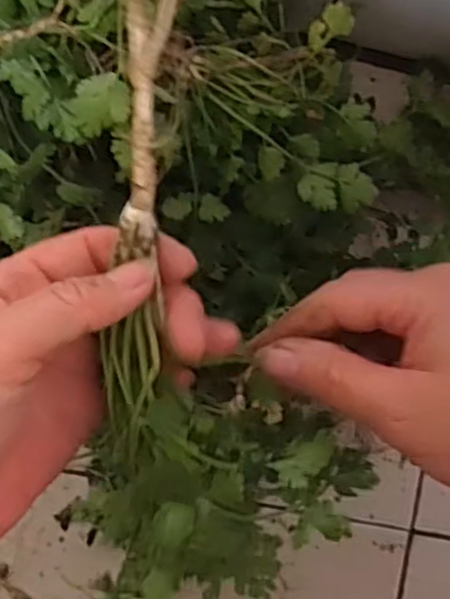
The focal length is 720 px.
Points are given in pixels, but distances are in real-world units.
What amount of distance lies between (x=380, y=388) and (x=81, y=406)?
4.23 inches

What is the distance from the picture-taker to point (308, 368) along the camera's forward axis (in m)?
0.26

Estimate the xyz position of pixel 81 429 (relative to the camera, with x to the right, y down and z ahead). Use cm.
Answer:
(-5.2, 4.7, 26.8)

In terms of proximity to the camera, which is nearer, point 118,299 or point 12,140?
point 118,299

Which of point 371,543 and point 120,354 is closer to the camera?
point 120,354

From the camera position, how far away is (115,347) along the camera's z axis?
0.829ft

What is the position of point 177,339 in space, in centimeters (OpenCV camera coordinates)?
(-1.5, 1.3, 23.9)

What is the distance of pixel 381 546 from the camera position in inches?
18.71

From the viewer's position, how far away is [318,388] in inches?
10.10

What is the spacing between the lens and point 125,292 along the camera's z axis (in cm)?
23.2

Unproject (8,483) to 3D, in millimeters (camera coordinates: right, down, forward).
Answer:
(-69, 59, 238)

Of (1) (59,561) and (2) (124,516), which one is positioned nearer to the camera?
(2) (124,516)

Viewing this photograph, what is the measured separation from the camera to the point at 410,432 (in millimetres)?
235

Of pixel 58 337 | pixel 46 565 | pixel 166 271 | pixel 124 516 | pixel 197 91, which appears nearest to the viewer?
pixel 58 337

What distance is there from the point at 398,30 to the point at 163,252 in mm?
287

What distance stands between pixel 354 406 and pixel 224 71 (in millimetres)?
177

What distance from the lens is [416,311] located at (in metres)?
0.24

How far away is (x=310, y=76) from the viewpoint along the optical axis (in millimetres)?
358

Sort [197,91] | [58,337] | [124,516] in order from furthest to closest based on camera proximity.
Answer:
[197,91] → [124,516] → [58,337]

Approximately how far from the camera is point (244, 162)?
35.9cm

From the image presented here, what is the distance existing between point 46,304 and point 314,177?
6.79 inches

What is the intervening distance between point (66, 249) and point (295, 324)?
3.47 inches

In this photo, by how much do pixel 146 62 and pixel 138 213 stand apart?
0.156 feet
